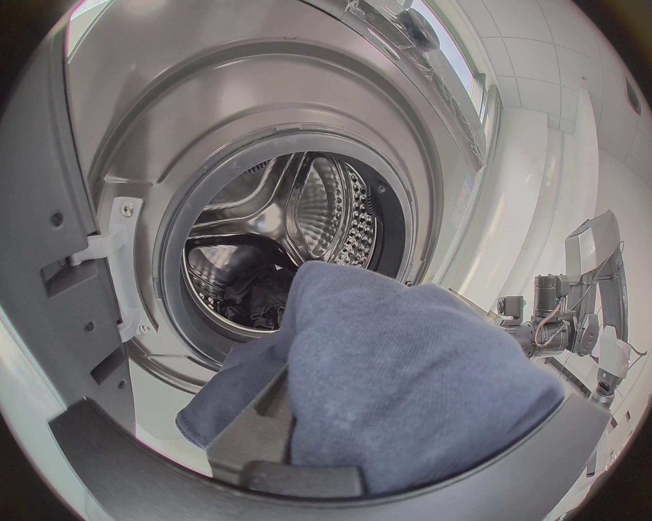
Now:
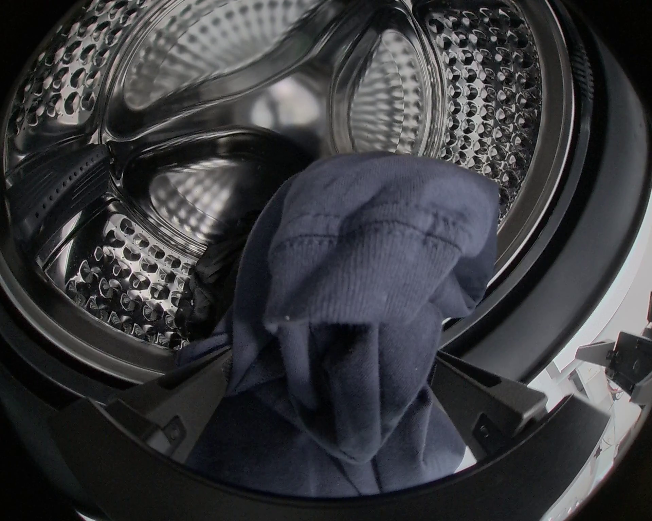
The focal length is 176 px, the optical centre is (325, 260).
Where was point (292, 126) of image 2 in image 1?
[267, 231]
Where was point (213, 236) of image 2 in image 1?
[227, 283]
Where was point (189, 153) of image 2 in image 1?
[218, 241]
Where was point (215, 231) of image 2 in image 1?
[228, 280]
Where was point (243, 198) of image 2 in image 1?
[245, 262]
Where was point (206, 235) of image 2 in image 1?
[222, 282]
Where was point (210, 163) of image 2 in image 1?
[228, 246]
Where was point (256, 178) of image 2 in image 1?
[252, 253]
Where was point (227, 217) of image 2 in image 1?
[235, 272]
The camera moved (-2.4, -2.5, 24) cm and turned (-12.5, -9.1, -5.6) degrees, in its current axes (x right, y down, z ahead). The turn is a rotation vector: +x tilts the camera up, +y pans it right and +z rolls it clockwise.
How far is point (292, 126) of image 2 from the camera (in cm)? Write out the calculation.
Same point in image 1: (267, 231)
Lens distortion: too large to triangulate
Depth by eye ≈ 17.1 cm
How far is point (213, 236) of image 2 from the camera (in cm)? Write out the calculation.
Same point in image 1: (227, 283)
Lens distortion: too large to triangulate
Depth by eye ≈ 24.9 cm
